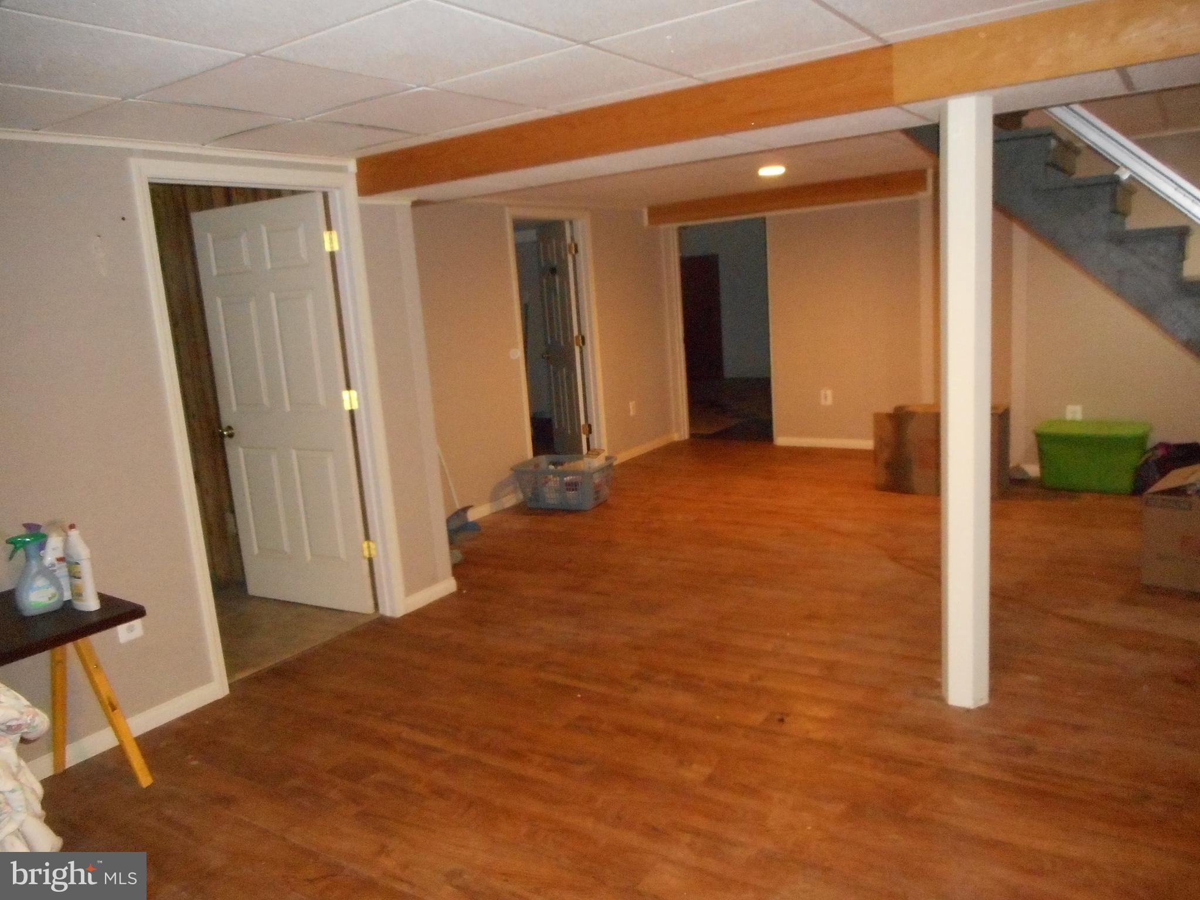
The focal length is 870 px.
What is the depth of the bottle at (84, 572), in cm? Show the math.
Edges: (70, 523), (87, 611)
Physical span: about 27.1 cm
Span in the image = sqrt((87 - 70)^2 + (611 - 523)^2) = 90 px
Distance from the camera = focal length * physical span / span in the image = 870 * 27.1 / 90 = 262.0 cm
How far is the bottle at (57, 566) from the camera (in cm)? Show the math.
Edges: (57, 521), (63, 600)
Physical span: about 24.7 cm
Span in the image = sqrt((63 - 57)^2 + (600 - 521)^2) = 79 px
Distance from the camera = focal length * physical span / span in the image = 870 * 24.7 / 79 = 272.0 cm
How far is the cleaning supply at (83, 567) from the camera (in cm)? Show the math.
Edges: (70, 523), (88, 611)
Physical span: about 27.1 cm
Span in the image = sqrt((88 - 70)^2 + (611 - 523)^2) = 90 px
Distance from the camera = focal length * physical span / span in the image = 870 * 27.1 / 90 = 262.0 cm
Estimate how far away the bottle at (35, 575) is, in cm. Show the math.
Edges: (23, 533), (43, 614)
Physical span: about 25.4 cm
Span in the image = sqrt((43 - 23)^2 + (614 - 533)^2) = 83 px
Distance from the camera = focal length * physical span / span in the image = 870 * 25.4 / 83 = 266.2 cm
